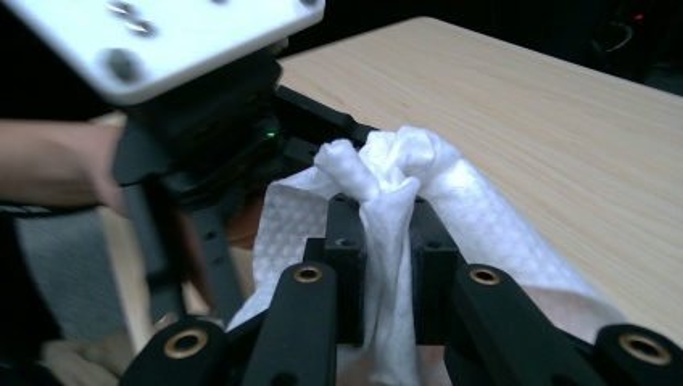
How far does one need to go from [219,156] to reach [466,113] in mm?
343

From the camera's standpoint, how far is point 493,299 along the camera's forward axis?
0.061 m

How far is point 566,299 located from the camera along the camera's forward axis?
90 millimetres

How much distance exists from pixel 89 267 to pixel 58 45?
127.6 centimetres

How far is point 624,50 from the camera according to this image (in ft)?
4.925

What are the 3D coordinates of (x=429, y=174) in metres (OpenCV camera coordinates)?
(0.029, -0.006, 0.117)

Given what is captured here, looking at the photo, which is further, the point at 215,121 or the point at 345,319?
the point at 215,121

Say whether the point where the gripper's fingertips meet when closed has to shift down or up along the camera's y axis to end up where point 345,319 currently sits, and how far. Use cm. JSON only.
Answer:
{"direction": "down", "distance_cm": 2.1}

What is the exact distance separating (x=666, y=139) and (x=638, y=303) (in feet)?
0.735

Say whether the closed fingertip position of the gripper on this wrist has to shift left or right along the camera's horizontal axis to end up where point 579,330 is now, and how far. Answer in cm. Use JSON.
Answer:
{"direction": "right", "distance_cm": 5.3}

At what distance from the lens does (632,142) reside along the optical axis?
0.353 m

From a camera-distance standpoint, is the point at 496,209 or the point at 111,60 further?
the point at 496,209

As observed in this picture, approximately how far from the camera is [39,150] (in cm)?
20.1

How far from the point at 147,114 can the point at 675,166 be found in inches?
16.90

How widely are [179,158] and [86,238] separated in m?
1.345

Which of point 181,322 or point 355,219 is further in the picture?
point 355,219

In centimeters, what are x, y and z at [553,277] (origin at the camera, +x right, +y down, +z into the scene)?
(5.6, 2.2, 9.2)

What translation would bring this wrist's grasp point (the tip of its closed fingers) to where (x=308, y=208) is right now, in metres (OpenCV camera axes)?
(-0.019, -0.002, 0.002)

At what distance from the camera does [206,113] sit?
117 millimetres

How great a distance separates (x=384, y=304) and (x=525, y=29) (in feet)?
5.638

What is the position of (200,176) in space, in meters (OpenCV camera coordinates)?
(-0.052, -0.006, 0.131)

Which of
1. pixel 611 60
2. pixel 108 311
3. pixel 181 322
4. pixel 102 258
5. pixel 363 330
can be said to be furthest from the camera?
pixel 611 60

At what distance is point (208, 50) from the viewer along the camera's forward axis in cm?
9.9

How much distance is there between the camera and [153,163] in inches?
5.08

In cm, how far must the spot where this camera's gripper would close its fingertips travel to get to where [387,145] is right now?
2.5

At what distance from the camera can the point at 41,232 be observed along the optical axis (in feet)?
3.988

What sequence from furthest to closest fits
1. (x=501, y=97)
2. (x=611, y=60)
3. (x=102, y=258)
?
1. (x=611, y=60)
2. (x=102, y=258)
3. (x=501, y=97)
